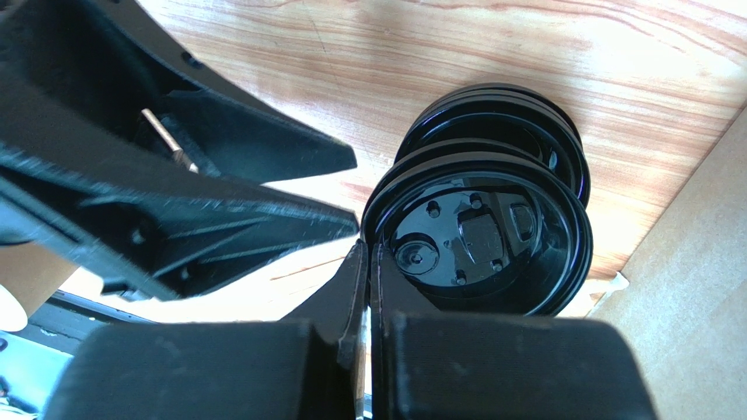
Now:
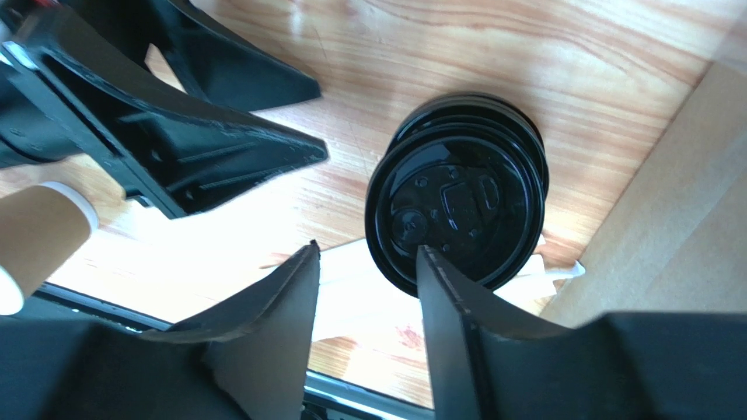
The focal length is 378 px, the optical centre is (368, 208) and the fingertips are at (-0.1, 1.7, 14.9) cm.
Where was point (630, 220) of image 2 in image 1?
[687, 228]
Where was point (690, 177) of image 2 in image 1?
out of view
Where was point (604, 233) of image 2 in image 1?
[653, 242]
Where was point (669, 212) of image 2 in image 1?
[740, 223]
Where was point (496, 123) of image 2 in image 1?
[525, 128]
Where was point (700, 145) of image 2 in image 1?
out of view
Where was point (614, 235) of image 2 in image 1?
[666, 245]
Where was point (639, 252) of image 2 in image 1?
[700, 269]
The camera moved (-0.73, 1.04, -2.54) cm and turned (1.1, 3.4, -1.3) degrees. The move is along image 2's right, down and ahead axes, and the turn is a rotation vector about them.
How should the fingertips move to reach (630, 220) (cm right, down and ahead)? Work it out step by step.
Same point in image 1: (687, 228)
Lens distortion: small
Without the rotation = (687, 228) rotated by (-1.1, -3.4, 1.3) degrees = (650, 241)
Parallax in y = 241 - 220 = 21 px
Pixels from centre = 241 - 208 = 33 px
Depth = (focal length * move down - pixels from centre * move ahead) / parallax = (378 * 1.04 - 33 * (-2.54)) / 21 = (393.12 - (-83.82)) / 21 = 476.94 / 21 = 22.7 cm
Right of the camera ≈ 15.9 cm
Down from the camera ≈ 0.7 cm
From the fingertips = (right, down, depth) - fingertips = (15.9, 0.7, 22.7) - (-0.1, 1.7, 14.9) = (16.0, -1.0, 7.8) cm
Between the fingers? no
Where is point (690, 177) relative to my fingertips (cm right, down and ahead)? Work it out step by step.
Same point in image 1: out of view, so can't triangulate
Depth ≈ 18.2 cm
Right of the camera ≈ 15.7 cm
Down from the camera ≈ -1.5 cm
From the fingertips = (right, down, depth) - fingertips = (15.7, -1.5, 18.2) - (-0.1, 1.7, 14.9) = (15.8, -3.2, 3.3) cm
Between the fingers? no
